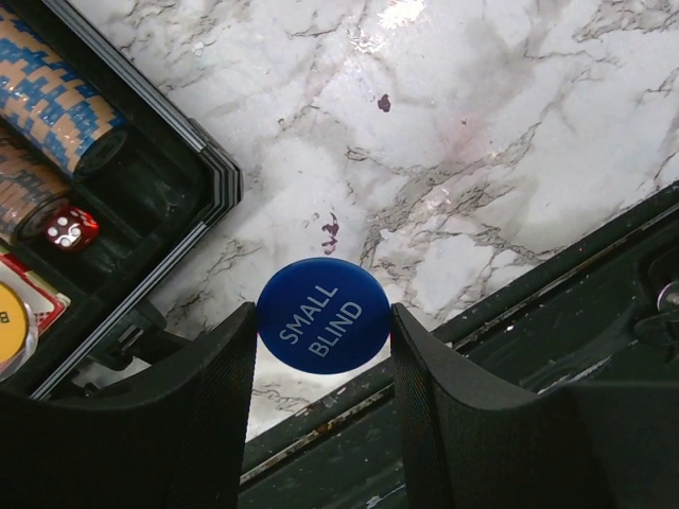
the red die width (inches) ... 0.9
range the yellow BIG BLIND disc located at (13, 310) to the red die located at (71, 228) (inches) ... 1.9
